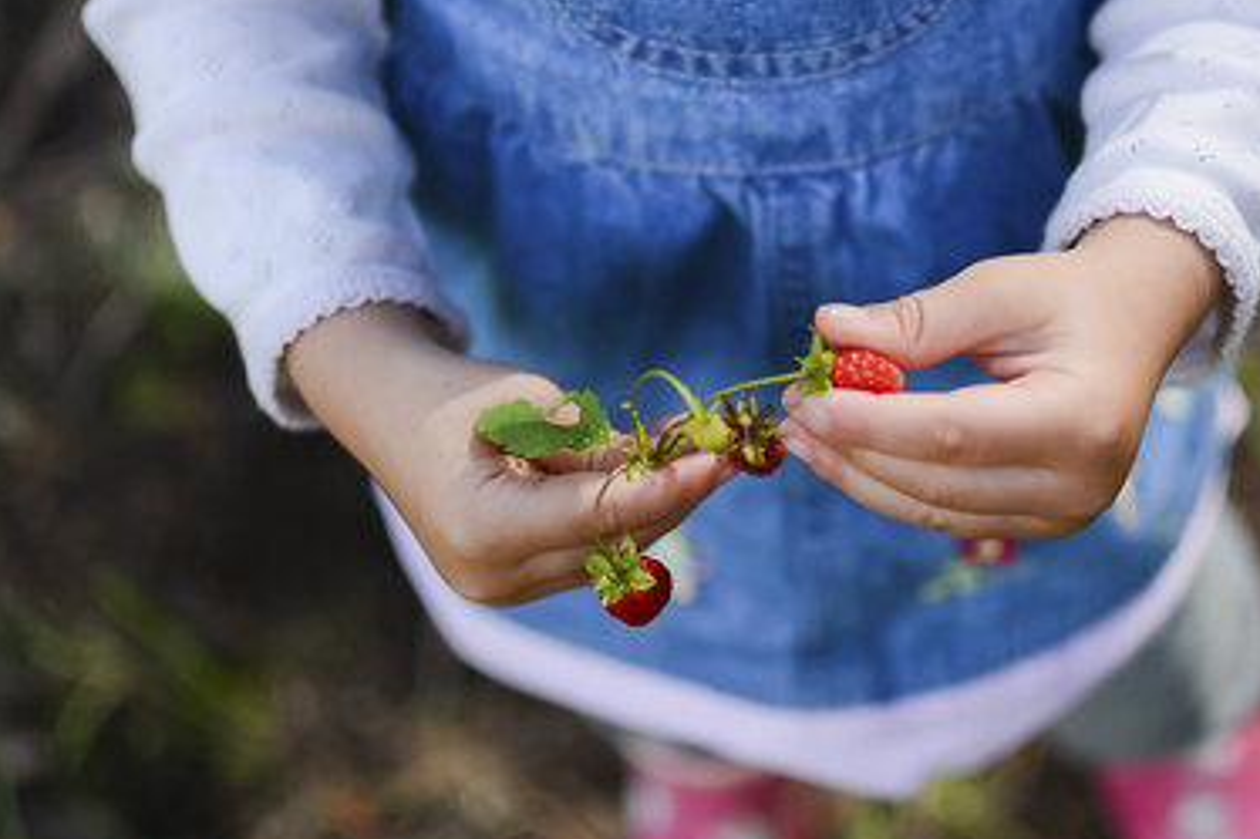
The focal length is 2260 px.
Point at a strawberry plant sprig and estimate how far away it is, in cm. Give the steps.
Position in the image: (668, 443)
Edges: (510, 453), (887, 358)
Apparent size = √((887 - 510)² + (453 - 358)²) = 389 px
Actual size ≈ 7.2 cm
Distance = focal length × actual size / apparent size = 2260 × 7.2 / 389 = 41.8 cm
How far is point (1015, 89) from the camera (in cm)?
50.0
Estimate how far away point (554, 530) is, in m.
0.429
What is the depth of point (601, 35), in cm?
47.9
